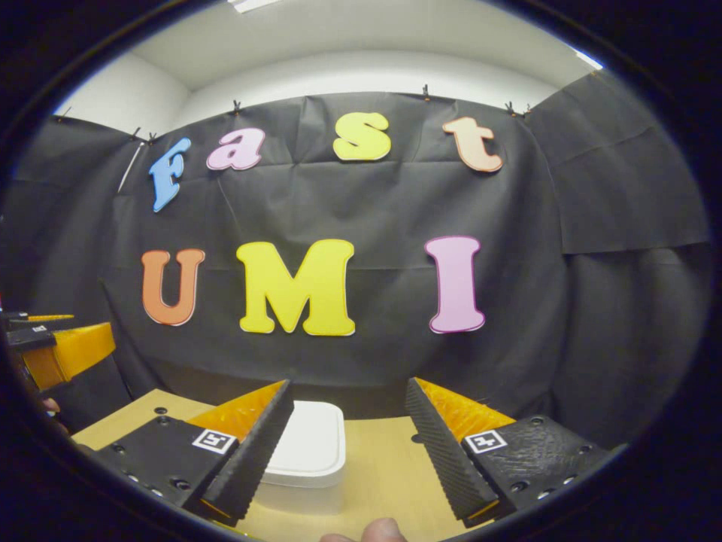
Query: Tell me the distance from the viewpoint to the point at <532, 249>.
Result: 24.1 in.
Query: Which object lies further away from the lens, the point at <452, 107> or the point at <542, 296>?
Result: The point at <452, 107>.
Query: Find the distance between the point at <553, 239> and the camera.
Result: 23.5 in.
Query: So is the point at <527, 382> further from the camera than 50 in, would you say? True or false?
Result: False.
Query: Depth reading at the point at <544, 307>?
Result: 23.1 in.
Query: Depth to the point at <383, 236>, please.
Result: 26.6 in.
